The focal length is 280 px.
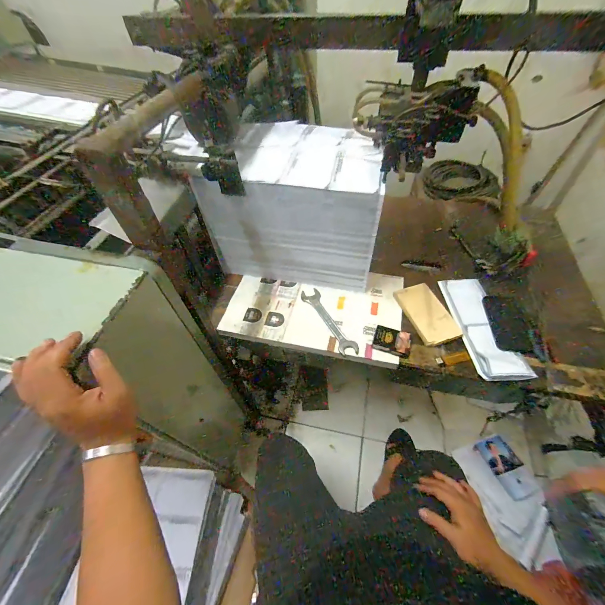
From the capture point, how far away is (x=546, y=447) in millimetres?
984

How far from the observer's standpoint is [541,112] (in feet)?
3.812

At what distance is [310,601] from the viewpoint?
1.542 feet

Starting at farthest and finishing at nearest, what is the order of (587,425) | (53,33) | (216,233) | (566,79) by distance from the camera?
(53,33)
(566,79)
(587,425)
(216,233)

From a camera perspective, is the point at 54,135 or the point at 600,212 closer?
the point at 54,135

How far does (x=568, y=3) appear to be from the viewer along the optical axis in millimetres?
1082

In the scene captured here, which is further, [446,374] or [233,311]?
[233,311]

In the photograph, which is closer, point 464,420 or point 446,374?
point 446,374

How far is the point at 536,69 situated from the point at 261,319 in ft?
4.551

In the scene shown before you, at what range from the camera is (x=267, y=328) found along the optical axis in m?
0.762

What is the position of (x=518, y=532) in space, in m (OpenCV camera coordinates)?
(0.649, 0.690, 0.845)

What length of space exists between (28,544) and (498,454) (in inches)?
52.74

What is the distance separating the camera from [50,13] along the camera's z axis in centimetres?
112.0

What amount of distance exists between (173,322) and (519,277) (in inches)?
33.27

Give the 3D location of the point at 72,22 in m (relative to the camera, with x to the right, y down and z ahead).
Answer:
(-0.948, -1.153, 1.161)

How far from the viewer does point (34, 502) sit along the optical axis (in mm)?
679

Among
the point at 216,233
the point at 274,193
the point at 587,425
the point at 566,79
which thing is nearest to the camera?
the point at 274,193

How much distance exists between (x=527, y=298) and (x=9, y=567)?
1398 millimetres

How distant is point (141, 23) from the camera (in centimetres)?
58.6

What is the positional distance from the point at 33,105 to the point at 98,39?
83.2cm

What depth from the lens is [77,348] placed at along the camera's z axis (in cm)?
33.8

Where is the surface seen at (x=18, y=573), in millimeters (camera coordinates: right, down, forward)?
(-661, 632, 656)

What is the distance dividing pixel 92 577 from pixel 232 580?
716 millimetres
